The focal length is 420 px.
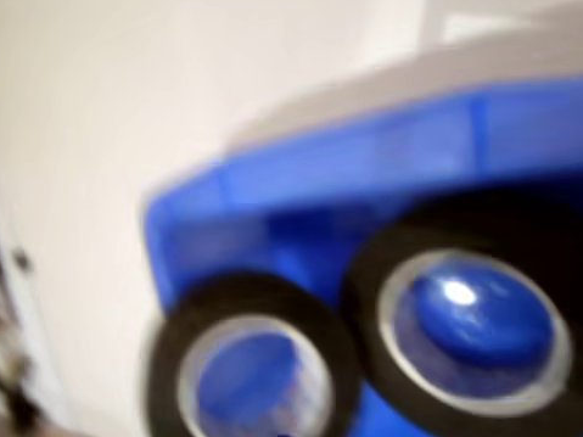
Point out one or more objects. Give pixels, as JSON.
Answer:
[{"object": "smaller-looking roll", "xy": [251, 388]}]

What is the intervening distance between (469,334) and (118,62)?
184 millimetres

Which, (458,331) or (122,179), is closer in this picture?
(458,331)

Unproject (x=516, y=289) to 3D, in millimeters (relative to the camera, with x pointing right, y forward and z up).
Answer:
(62, 122, -20)

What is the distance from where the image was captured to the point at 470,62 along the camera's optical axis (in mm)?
116

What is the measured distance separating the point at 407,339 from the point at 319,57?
9.4cm

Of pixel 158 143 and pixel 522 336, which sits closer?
pixel 522 336

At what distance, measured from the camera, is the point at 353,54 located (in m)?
0.133

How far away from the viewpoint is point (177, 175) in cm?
19.3

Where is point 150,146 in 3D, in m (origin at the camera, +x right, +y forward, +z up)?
(-0.068, 0.199, 0.035)

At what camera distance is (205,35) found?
6.41 inches

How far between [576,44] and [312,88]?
71 mm

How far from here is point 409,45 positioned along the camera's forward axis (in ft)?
0.405

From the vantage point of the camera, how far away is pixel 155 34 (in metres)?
0.177

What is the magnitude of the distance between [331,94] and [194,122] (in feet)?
0.218

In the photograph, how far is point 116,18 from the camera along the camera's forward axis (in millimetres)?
188

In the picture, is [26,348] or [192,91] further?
[26,348]

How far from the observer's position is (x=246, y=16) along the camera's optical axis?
150 mm
